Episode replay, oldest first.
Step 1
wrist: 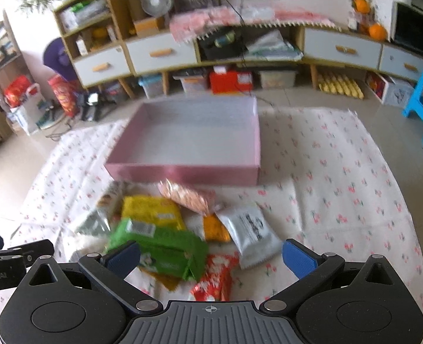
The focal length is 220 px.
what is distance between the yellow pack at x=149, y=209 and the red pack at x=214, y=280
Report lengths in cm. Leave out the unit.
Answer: 11.9
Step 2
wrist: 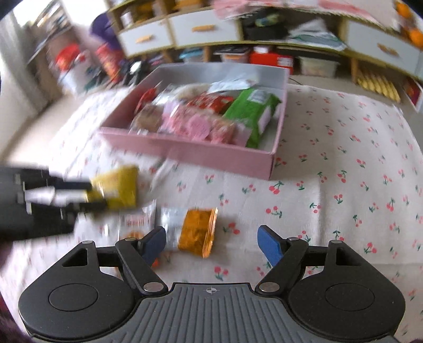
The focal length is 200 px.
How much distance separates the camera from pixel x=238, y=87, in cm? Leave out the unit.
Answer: 24.3
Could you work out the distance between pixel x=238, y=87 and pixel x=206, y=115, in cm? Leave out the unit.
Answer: 8.6
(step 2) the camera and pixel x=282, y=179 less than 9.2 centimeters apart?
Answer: no
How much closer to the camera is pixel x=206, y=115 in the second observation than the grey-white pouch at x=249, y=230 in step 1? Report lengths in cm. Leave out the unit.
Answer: 6.0
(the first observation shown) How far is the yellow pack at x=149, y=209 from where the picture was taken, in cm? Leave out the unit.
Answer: 26.8
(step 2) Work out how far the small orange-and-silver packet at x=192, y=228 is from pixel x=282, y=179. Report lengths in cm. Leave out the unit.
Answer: 10.8
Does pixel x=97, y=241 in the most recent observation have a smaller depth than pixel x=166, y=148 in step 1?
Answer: yes
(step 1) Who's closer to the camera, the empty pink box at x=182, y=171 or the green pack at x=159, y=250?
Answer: green pack
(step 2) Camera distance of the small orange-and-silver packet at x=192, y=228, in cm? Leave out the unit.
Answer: 18.0
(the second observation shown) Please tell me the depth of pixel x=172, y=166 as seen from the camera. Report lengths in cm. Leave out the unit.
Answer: 24.0
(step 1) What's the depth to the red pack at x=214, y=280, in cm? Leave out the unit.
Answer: 21.4
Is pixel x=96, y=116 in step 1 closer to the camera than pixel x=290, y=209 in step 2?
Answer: no
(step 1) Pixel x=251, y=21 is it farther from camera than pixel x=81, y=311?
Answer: yes
